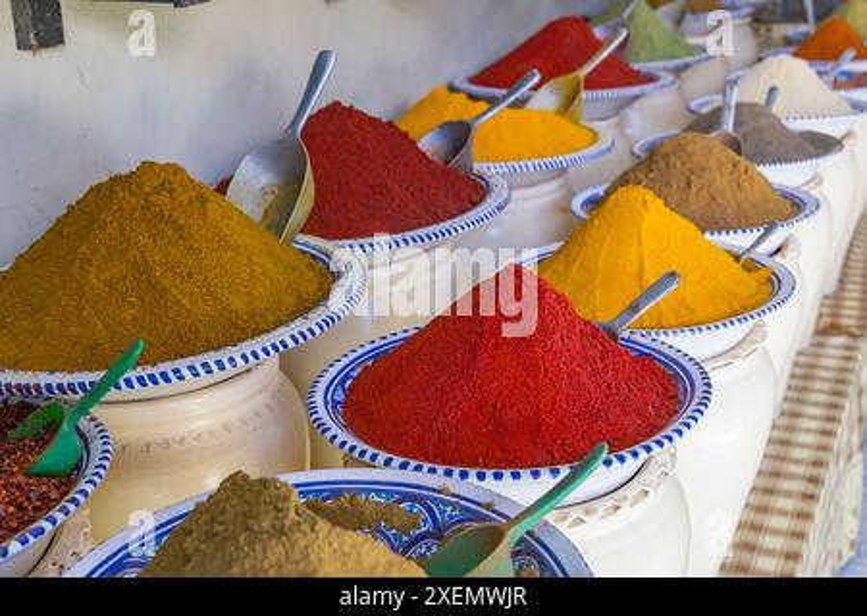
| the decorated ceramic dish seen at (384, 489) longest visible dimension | 40.1 centimetres. |
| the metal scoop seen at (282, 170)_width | 8.3 centimetres. |
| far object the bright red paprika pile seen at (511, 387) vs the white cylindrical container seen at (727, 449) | The white cylindrical container. |
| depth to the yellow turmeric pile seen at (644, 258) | 180.6 centimetres. |
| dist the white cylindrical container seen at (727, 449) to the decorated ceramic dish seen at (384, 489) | 57.4 centimetres. |
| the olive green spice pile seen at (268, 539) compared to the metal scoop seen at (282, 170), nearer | The olive green spice pile. |
